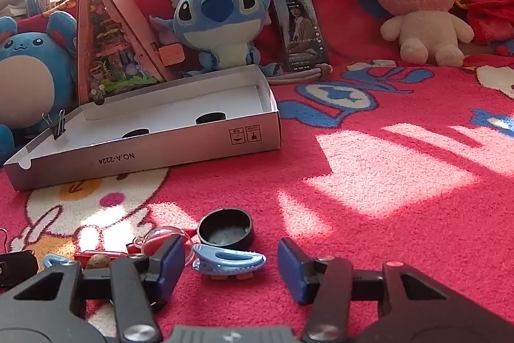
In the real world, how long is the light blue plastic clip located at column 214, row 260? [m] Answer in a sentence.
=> The real-world length of the light blue plastic clip located at column 214, row 260 comes to approximately 0.032 m.
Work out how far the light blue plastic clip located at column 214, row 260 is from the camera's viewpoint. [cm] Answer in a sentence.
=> The z-distance from the camera to the light blue plastic clip located at column 214, row 260 is 15.0 cm.
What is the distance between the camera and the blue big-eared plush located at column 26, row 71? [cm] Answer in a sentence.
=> From the viewpoint of this photo, the blue big-eared plush located at column 26, row 71 is 42.8 cm away.
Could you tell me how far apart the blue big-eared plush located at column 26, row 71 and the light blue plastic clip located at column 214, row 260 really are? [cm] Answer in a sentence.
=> Between the blue big-eared plush located at column 26, row 71 and the light blue plastic clip located at column 214, row 260, the distance is 48.2 cm.
